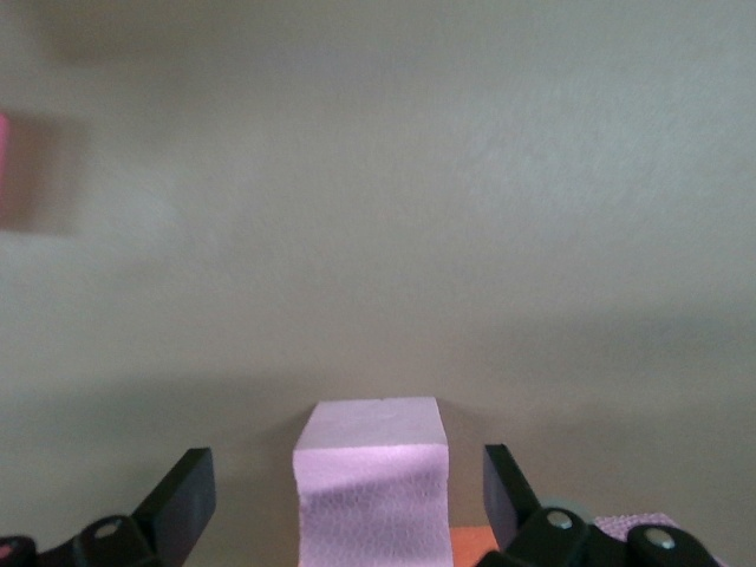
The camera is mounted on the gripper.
1. Relative to the gripper, how far over to the left or right is the purple block at (371,457)?
0.7 cm to the right
2. how far do I still have to push forward to be even with the purple block at (371,457)
~0.6 cm
